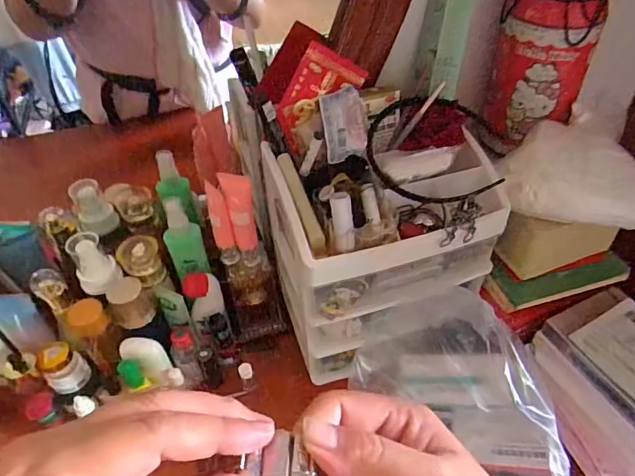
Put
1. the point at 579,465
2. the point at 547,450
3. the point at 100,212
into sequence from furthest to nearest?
the point at 100,212 → the point at 579,465 → the point at 547,450

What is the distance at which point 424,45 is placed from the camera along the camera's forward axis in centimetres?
51.4

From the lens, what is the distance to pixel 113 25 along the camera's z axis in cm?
92.2

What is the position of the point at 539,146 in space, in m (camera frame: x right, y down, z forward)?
(0.243, -0.100, 0.488)

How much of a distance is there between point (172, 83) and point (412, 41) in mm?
564

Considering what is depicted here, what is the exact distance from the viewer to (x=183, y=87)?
0.920 m

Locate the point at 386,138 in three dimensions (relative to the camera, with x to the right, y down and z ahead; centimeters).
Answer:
(7.9, -11.2, 51.9)

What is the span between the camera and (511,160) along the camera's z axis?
497mm

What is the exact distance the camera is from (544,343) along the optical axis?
0.575 m

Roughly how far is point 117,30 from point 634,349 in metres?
1.016

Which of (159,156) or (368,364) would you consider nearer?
(368,364)

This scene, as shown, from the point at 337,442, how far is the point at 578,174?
41.7 centimetres

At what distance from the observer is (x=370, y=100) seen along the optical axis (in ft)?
1.642

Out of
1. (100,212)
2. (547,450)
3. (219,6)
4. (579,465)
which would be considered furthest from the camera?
(219,6)

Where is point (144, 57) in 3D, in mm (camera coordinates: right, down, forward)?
(-336, -353, 927)

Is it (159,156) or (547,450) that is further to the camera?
(159,156)

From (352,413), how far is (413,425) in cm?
2.8

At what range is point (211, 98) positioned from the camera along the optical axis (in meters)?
0.947

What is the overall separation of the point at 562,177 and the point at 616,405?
0.267 meters

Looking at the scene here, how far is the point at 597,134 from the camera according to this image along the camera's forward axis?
485 millimetres

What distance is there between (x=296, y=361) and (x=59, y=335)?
0.297 metres

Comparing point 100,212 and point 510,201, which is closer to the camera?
point 510,201

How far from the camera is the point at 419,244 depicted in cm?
48.0
